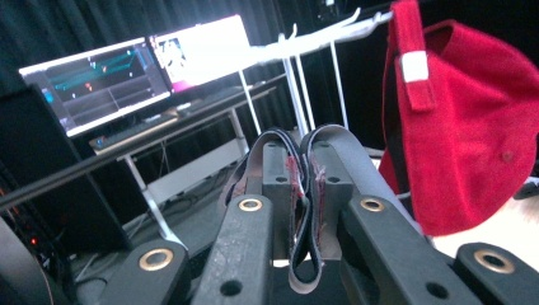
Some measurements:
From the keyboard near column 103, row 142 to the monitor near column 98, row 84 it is 1.0 ft.
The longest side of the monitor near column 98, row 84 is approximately 1.9 ft.
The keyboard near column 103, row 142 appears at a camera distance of 4.6 ft.
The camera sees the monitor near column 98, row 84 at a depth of 4.7 ft.
